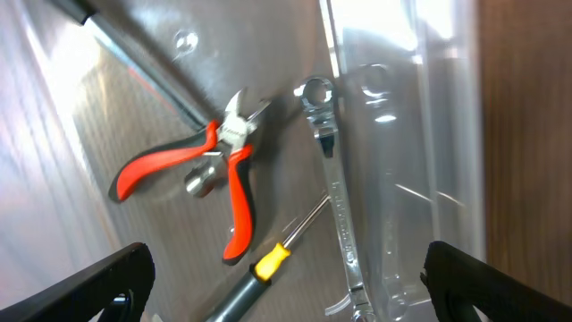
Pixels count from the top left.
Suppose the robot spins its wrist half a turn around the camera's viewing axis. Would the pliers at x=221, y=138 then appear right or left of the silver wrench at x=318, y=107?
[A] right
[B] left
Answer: [A] right
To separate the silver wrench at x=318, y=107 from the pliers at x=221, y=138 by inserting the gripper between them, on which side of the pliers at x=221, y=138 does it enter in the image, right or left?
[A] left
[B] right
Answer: [B] right
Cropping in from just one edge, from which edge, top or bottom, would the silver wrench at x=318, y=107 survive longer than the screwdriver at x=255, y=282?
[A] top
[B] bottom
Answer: [B] bottom
